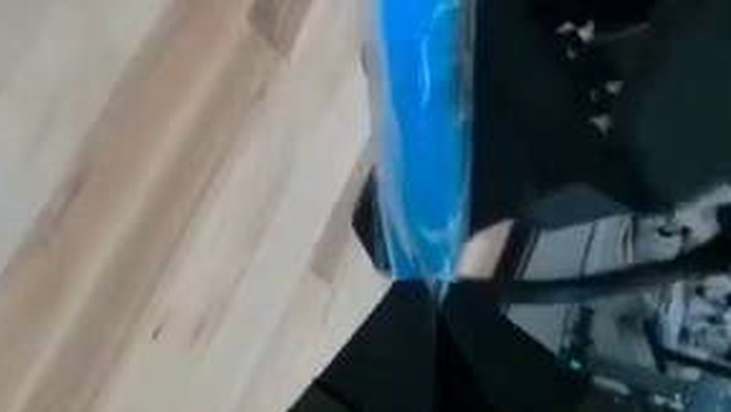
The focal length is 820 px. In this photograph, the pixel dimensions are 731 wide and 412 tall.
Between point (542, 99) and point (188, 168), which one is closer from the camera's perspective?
point (542, 99)

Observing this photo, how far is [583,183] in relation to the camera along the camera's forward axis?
6.05 inches

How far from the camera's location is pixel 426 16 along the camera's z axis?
0.102 m

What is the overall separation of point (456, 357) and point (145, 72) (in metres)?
0.315

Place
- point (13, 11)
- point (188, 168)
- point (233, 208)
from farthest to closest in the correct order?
1. point (233, 208)
2. point (188, 168)
3. point (13, 11)

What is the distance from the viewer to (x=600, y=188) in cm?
15.5

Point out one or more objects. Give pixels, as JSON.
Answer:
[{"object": "blue-handled toothbrush", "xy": [403, 18]}]

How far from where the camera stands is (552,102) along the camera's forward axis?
0.156 m

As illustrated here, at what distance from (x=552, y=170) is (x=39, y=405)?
0.290 metres

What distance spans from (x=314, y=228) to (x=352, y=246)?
1.70 inches

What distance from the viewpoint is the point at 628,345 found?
3843 millimetres

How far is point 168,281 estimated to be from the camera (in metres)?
0.407

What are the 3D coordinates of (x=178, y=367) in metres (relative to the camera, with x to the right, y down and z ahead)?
(-0.097, 0.083, 0.424)

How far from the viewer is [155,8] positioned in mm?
366

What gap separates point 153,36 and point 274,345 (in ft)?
0.656

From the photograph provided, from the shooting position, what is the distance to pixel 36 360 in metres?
0.355

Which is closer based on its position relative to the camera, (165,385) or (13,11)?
(13,11)

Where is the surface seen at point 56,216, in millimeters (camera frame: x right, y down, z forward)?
(-132, 4, 349)
